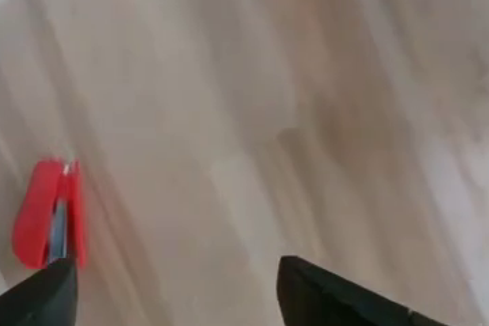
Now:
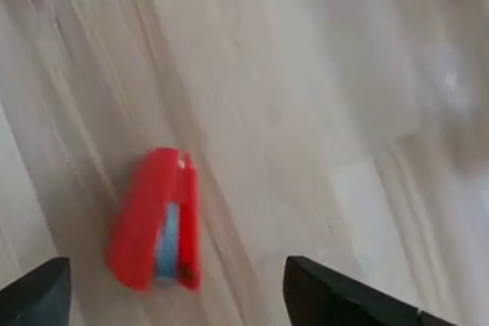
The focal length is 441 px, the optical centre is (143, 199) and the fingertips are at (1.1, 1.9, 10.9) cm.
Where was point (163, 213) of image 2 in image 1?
[52, 208]
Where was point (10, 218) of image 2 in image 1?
out of view
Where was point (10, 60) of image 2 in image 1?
out of view
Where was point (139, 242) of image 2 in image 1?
[33, 232]
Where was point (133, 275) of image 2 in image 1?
[30, 256]
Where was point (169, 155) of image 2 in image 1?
[52, 165]
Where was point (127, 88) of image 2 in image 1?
[33, 108]
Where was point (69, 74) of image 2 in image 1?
out of view
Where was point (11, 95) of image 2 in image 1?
out of view
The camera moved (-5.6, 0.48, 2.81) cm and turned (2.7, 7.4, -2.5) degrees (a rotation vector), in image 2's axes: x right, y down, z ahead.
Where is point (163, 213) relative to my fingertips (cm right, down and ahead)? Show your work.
Same point in image 1: (52, 208)
Lens distortion: small
With the camera's turn undone = (52, 208) rotated by (-2.7, -7.4, 2.5) degrees = (-10, 224)
Shift in x = -10 - 163 = -173 px
Pixels from centre = -10 - 143 = -153 px
Depth = (focal length * move right - pixels from centre * move ahead) / shift = (441 * (-5.6) - (-153) * 2.81) / (-173) = (-2469.6 - (-429.93)) / (-173) = -2039.67 / (-173) = 11.8 cm
Right of the camera = (x - centre x) * depth / focal length = (163 - 143) * 11.8 / 441 = 0.5 cm
Down from the camera = (y - centre y) * depth / focal length = (213 - 199) * 11.8 / 441 = 0.4 cm
From the fingertips = (right, down, depth) - fingertips = (0.5, 0.4, 11.8) - (1.1, 1.9, 10.9) = (-0.6, -1.5, 0.9) cm
Between the fingers? maybe
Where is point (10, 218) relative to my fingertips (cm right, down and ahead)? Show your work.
Same point in image 1: out of view, so can't triangulate
Depth ≈ 12.7 cm
Right of the camera = (x - centre x) * depth / focal length = (10 - 143) * 12.7 / 441 = -3.8 cm
Down from the camera = (y - centre y) * depth / focal length = (218 - 199) * 12.7 / 441 = 0.5 cm
From the fingertips = (right, down, depth) - fingertips = (-3.8, 0.5, 12.7) - (1.1, 1.9, 10.9) = (-4.9, -1.4, 1.8) cm
Between the fingers? no
